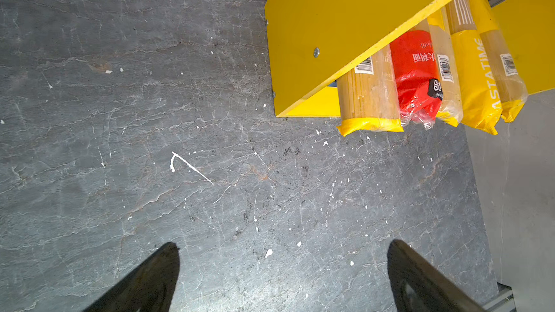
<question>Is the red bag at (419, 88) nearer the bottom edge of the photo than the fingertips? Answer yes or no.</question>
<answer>no</answer>
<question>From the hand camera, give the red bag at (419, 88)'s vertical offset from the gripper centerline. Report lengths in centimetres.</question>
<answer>2.0 centimetres up</answer>
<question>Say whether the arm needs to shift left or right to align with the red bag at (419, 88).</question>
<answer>right</answer>
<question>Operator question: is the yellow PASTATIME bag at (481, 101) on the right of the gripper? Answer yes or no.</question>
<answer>yes</answer>
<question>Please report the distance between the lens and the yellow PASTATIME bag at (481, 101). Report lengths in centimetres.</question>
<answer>approximately 32.3 centimetres</answer>
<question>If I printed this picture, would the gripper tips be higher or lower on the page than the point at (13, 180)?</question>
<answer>lower</answer>
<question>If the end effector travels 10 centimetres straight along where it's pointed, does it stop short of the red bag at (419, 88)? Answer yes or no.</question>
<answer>yes</answer>
